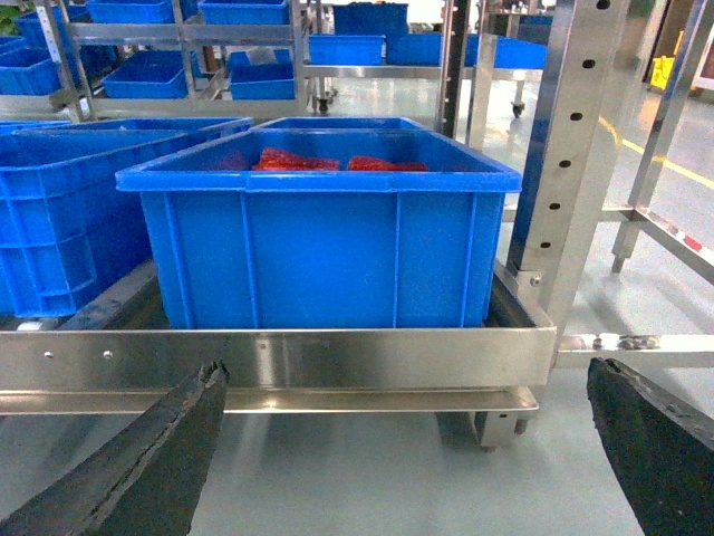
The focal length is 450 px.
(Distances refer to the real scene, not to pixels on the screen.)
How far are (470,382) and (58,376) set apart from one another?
413 millimetres

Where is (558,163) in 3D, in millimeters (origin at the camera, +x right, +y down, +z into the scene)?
(210, -125, 484)

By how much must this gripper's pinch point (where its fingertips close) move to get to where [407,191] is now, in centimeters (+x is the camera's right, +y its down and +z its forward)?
(2.7, -9.6, 27.8)

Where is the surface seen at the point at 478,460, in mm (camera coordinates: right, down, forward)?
(185, 298, 730)

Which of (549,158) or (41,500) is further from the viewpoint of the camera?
(549,158)

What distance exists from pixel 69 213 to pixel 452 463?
0.637 metres

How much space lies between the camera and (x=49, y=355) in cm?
43.4

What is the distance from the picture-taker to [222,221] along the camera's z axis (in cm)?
39.5

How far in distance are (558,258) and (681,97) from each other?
821 millimetres

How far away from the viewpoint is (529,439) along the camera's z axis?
76.9cm

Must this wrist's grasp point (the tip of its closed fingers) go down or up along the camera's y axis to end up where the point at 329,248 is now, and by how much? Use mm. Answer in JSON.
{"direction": "up", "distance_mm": 50}

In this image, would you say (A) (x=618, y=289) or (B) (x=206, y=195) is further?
(A) (x=618, y=289)

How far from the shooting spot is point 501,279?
547 millimetres

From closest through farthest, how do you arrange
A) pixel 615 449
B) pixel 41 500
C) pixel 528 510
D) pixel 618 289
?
pixel 41 500
pixel 615 449
pixel 528 510
pixel 618 289

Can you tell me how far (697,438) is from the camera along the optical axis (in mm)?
75

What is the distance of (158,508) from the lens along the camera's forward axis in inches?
2.90

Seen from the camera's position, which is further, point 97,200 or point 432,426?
point 432,426

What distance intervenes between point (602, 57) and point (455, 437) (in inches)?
23.59

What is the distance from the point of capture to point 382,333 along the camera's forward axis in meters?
0.431

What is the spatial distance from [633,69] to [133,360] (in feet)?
1.945

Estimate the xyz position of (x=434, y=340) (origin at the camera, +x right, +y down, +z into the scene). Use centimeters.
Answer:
(6.7, 6.0, 43.5)

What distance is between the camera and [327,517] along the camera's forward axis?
25.40 inches

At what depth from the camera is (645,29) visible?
0.454 meters

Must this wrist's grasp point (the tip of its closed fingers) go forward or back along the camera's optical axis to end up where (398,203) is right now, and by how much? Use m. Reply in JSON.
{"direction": "forward", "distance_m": 0.286}

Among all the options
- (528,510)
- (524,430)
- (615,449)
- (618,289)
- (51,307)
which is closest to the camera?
(615,449)

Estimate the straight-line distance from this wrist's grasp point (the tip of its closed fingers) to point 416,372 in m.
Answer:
0.357

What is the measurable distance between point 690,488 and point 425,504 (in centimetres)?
66.3
